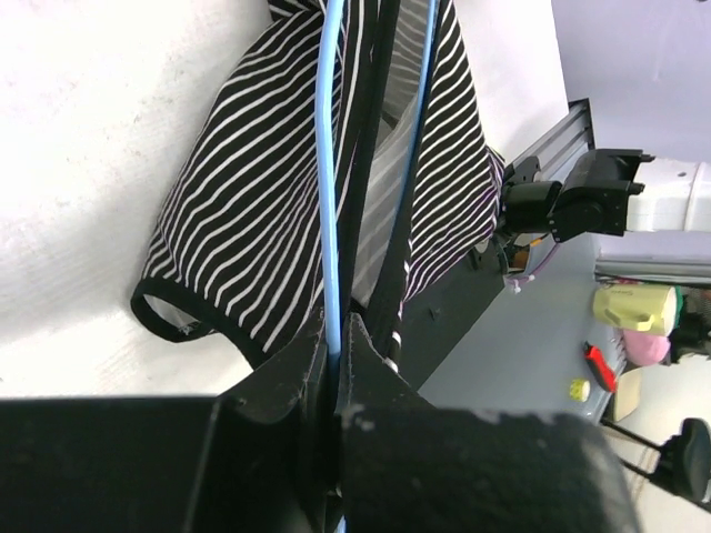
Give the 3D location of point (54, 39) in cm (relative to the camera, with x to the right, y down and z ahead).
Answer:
(-15.6, -12.2, 22.6)

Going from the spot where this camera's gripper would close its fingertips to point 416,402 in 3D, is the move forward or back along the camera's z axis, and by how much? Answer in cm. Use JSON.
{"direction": "back", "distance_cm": 7.3}

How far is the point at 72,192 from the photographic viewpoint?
9.28 inches

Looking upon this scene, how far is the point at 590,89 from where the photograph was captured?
68.6 centimetres

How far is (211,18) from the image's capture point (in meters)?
0.282

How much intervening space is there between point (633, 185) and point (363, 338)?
403 mm

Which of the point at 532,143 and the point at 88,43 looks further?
the point at 532,143

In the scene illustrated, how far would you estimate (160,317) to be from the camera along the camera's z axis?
10.41 inches

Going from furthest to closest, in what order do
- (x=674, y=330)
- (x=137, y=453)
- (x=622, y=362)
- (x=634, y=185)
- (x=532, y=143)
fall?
(x=674, y=330) → (x=622, y=362) → (x=532, y=143) → (x=634, y=185) → (x=137, y=453)

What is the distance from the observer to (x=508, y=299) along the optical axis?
0.573 metres

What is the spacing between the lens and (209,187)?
0.869ft

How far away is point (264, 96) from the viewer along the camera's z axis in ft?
0.945

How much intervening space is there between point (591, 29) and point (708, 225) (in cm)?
40.6

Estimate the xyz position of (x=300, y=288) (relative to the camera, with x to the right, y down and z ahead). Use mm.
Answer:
(-29, 9, 244)

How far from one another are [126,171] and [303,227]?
0.108m

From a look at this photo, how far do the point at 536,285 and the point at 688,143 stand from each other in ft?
1.039

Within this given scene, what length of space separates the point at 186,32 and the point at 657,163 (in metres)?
0.429

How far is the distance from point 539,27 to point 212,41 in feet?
1.612

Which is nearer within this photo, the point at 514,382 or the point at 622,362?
the point at 514,382

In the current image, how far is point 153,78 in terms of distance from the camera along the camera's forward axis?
0.260 meters

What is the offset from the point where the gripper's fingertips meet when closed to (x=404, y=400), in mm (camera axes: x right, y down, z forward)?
(14, 6, -72)

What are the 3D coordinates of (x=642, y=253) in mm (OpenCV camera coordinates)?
(501, -31, 748)

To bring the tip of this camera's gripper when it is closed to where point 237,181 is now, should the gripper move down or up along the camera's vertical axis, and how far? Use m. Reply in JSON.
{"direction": "up", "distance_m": 0.073}

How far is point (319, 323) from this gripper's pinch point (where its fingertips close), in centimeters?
2.4

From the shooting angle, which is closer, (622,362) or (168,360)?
(168,360)

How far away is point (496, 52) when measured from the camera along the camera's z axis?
0.515 meters

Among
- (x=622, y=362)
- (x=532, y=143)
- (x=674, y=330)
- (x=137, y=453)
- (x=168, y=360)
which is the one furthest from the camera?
(x=674, y=330)
